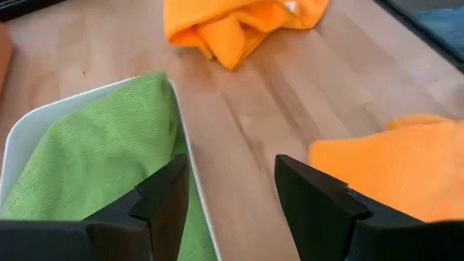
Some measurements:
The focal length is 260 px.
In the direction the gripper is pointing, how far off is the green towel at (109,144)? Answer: 7.2 centimeters from the fingertips.
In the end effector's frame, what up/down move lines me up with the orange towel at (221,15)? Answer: You'd move 7.3 centimeters up.
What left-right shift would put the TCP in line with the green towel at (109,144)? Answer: Best guess: 8.1 centimeters left.
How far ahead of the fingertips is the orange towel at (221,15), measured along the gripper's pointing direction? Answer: Approx. 21.0 centimeters.
